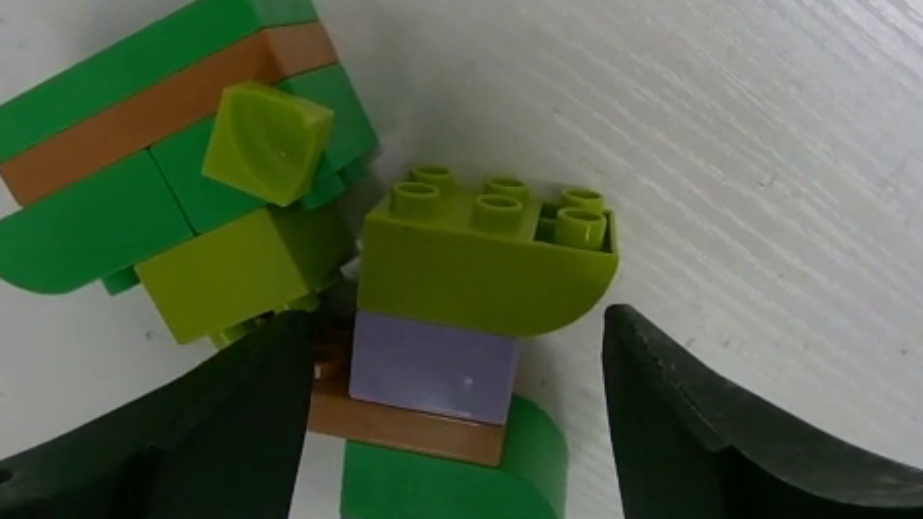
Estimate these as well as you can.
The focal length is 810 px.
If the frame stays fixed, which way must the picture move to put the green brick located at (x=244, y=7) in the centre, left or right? right
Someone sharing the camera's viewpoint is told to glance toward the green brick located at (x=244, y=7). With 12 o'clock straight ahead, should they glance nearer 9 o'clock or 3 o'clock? 9 o'clock
